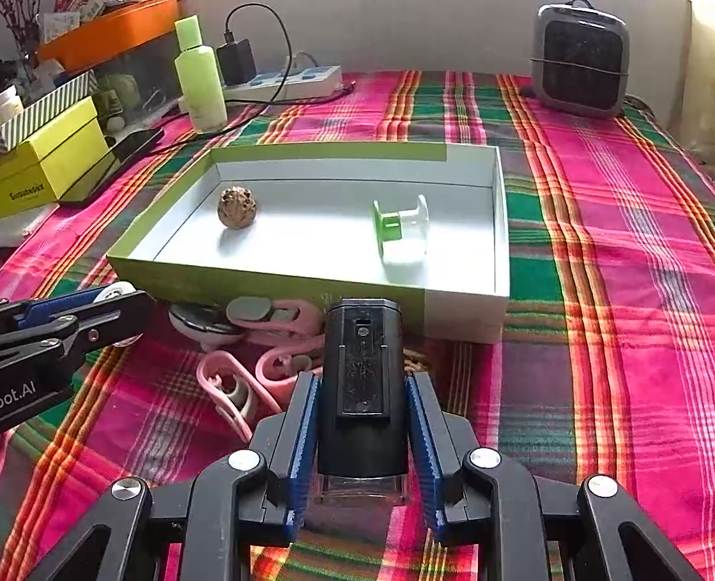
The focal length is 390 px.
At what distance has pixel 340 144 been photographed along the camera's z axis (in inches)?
11.18

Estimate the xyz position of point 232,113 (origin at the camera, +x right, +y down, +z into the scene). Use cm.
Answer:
(-17.3, -24.3, 48.4)

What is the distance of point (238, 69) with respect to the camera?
0.490 metres

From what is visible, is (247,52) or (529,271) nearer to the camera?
(529,271)

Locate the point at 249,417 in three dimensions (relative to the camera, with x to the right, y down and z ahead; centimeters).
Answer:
(-4.8, 5.6, 16.4)

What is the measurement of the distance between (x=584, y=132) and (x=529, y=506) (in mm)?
415

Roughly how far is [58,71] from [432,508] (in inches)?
31.71

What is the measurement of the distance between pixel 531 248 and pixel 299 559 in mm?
213

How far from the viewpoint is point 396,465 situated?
0.099 meters

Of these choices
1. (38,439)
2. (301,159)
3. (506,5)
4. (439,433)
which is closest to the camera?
(439,433)

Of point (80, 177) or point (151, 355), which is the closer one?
point (151, 355)

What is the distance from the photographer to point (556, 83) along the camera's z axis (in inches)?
14.38

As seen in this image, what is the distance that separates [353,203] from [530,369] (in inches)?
6.76

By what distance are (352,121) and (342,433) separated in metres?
0.359

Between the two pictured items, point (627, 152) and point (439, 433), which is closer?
point (439, 433)

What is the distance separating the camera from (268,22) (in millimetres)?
581

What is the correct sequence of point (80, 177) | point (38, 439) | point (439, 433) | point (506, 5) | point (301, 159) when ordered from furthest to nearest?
1. point (506, 5)
2. point (80, 177)
3. point (301, 159)
4. point (38, 439)
5. point (439, 433)

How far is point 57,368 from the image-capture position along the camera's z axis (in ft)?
0.303

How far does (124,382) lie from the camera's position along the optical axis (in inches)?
7.64

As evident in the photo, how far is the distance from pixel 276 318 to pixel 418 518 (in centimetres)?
11.5

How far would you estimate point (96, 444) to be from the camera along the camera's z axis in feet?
0.546

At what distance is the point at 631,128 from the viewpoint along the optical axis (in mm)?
358

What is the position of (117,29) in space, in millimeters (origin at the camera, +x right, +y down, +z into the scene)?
(-384, -415, 436)
